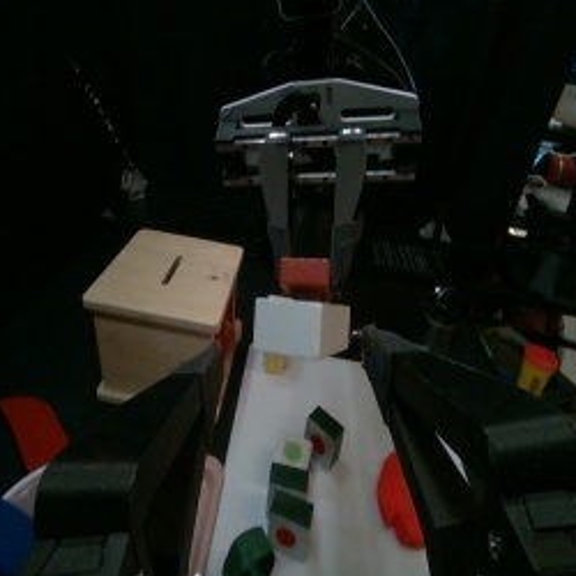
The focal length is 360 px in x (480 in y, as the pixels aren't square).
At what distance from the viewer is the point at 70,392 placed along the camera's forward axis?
1.431 ft

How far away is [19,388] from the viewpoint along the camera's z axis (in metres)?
0.433

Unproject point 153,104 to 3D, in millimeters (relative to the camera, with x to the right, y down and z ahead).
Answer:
(-320, -326, 853)

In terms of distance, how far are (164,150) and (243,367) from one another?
571 millimetres

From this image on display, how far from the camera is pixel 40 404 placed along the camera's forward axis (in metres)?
0.418

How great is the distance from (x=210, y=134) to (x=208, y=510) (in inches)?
27.29

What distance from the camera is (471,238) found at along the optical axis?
0.870 meters

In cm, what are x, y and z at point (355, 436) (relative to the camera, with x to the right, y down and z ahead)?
(8.1, 13.4, 43.1)

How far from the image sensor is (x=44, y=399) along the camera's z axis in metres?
0.425

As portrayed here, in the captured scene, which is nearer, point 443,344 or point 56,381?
point 56,381

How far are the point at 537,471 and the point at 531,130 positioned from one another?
0.885 m

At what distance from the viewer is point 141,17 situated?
31.07 inches

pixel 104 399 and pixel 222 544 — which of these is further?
pixel 104 399

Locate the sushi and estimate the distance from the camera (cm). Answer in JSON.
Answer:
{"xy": [323, 438], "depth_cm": 37.9}

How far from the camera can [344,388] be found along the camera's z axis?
48.6 cm

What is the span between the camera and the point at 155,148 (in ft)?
2.920

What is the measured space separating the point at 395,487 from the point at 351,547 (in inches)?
2.52

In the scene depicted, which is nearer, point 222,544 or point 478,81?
point 222,544
